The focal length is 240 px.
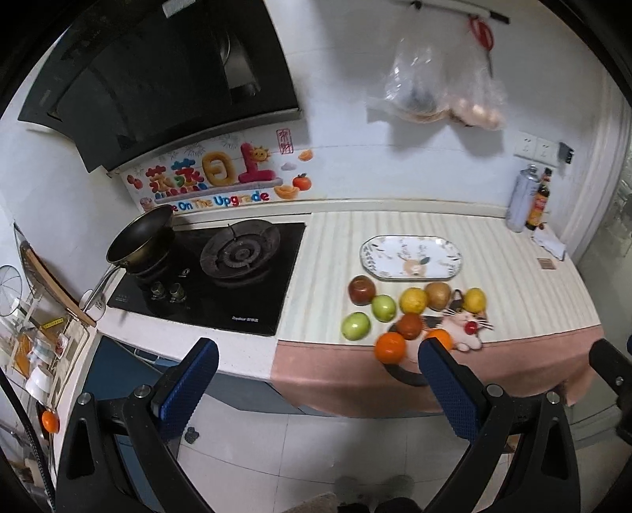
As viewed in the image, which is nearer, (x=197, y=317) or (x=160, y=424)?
(x=160, y=424)

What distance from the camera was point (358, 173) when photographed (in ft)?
2.257

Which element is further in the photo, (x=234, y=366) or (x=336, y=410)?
(x=336, y=410)

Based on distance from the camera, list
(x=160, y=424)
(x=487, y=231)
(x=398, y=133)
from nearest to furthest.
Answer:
(x=160, y=424), (x=398, y=133), (x=487, y=231)

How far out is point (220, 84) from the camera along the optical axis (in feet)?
1.096

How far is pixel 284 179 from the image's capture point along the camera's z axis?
2.416 ft

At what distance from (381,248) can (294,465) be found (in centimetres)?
103.6

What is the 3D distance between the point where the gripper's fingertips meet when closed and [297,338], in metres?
0.388

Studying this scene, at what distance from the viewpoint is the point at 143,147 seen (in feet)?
1.856

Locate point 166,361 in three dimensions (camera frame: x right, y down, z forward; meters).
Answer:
(-0.401, 0.249, 0.518)

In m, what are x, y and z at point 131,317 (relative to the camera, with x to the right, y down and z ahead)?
(-0.586, 0.157, 0.586)

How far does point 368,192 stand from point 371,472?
117.0cm

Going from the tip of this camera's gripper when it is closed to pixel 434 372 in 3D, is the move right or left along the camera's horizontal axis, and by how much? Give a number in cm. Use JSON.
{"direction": "right", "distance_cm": 5.2}

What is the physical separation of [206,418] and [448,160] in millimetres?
1578

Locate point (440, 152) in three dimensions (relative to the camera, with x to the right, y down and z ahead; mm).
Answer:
(358, -340, 585)

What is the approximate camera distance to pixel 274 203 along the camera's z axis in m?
0.803

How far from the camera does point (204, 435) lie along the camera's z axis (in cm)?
96.6

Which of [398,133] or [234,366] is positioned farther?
[398,133]

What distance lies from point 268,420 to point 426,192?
1.210m

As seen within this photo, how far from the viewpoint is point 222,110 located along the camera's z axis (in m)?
0.490

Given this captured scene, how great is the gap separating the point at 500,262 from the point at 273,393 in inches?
29.13

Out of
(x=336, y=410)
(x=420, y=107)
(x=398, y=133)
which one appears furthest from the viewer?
(x=398, y=133)

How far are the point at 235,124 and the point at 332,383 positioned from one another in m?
0.642

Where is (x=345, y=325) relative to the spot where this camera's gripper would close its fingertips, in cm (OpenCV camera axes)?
(5.4, 7.7, 33.3)

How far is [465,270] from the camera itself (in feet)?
1.825

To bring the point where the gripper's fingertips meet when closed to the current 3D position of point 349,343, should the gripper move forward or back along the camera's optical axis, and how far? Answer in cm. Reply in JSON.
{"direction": "forward", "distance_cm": 34.4}

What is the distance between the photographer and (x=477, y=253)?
1.929 feet
